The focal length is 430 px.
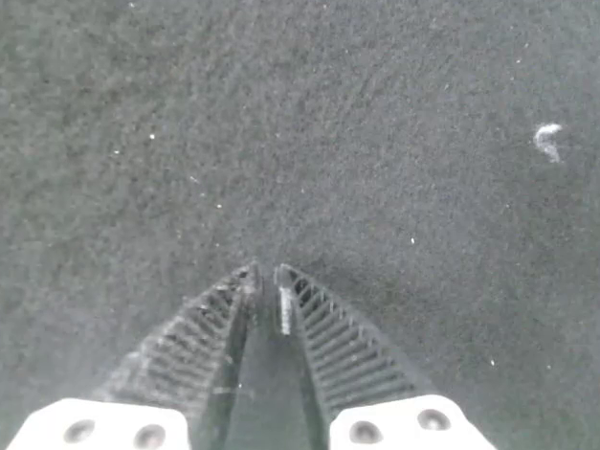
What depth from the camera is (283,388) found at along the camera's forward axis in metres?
0.13

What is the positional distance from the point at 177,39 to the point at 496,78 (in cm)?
10.1

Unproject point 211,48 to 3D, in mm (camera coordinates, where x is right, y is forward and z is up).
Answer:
(-27, 132, 54)

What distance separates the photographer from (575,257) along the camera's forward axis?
143 millimetres

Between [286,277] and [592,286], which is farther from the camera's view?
[592,286]

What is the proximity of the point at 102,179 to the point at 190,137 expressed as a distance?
0.03 m

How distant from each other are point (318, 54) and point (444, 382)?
111 mm

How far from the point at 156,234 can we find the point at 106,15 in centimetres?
6.7

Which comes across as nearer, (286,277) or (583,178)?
(286,277)

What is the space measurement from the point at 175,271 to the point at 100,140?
45mm

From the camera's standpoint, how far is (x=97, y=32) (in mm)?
128

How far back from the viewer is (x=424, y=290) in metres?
0.14

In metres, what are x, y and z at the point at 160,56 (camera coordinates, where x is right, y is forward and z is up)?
(-0.042, 0.130, 0.051)

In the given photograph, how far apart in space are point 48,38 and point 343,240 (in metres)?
0.11

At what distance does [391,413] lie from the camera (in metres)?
0.08

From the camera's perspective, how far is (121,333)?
129mm

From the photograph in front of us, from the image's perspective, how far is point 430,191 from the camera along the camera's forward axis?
137 mm

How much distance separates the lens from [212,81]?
131 millimetres

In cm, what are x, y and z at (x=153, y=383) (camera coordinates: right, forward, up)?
(-2.8, 8.5, -3.1)

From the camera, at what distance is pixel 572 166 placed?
5.61 inches
